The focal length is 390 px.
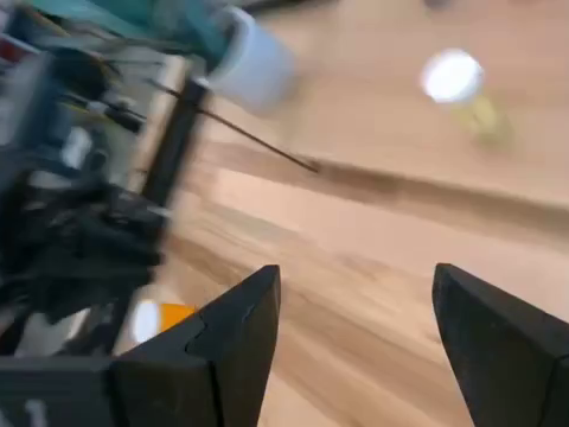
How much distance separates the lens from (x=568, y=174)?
0.190m

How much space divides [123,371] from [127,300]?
608 mm

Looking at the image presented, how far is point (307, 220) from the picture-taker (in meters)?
0.383

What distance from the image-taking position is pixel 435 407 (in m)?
0.251

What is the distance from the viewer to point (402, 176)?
266 mm

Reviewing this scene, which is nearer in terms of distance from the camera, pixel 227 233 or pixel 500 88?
pixel 500 88

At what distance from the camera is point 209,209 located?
0.516 meters

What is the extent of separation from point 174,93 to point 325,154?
1.360 ft

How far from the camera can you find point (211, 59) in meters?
0.435

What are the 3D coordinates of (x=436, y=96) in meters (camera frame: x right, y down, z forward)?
(0.079, -0.060, 0.191)

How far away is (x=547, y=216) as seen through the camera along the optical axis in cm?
23.2

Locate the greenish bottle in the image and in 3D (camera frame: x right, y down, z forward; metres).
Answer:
[459, 88], at (0.088, -0.063, 0.184)

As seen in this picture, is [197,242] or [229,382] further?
[197,242]

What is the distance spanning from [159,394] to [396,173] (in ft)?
0.809

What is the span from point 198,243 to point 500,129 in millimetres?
390

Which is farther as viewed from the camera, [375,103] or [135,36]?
[135,36]

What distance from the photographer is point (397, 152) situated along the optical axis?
0.271 m

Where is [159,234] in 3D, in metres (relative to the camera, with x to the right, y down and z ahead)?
(-0.184, 0.031, 0.587)
